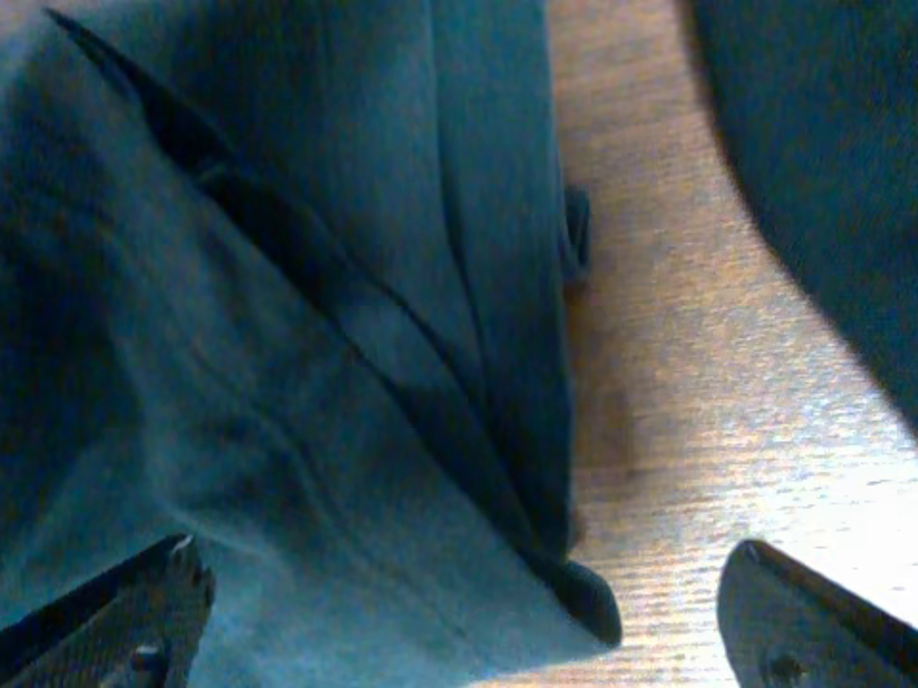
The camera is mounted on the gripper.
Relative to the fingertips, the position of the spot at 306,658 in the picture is lower.
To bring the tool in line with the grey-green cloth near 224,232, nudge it left.
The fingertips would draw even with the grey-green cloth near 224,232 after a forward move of 2.3 inches.
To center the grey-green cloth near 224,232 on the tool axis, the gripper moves 2.0 inches left and 1.5 inches up.
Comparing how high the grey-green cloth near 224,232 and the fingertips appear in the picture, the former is higher.
